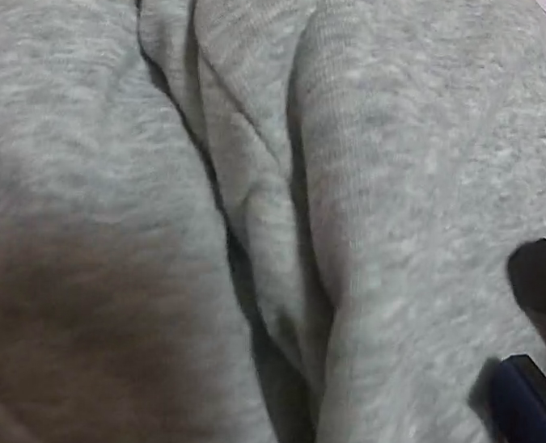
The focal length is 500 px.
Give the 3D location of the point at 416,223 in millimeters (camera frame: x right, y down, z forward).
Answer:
(29, 0, 99)

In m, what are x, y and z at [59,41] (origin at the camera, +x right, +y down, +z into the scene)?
(-0.048, -0.040, 0.099)

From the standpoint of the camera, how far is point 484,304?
0.107 meters

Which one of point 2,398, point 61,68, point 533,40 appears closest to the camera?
point 2,398

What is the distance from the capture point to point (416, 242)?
9.8 cm

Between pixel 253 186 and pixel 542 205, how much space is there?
0.083 m

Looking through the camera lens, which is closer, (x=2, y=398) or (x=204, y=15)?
(x=2, y=398)

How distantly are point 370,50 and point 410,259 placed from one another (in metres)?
0.047

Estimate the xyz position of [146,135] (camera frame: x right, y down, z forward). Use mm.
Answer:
(-27, -18, 102)

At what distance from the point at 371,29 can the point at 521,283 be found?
2.82 inches

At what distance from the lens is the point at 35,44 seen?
0.097 metres

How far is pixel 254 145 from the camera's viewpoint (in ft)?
0.324

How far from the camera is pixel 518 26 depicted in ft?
0.461

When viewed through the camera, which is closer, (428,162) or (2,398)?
(2,398)

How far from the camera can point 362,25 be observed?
106mm

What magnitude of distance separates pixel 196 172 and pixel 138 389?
0.148 ft

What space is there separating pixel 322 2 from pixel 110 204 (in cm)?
6.5

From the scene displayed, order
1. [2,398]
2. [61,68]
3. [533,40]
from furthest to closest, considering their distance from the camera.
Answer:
[533,40], [61,68], [2,398]

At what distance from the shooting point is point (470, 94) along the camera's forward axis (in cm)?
12.1

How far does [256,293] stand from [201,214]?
0.019 m

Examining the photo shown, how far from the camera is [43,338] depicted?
0.082m

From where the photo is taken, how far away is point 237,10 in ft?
0.342

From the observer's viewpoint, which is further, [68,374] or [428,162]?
[428,162]
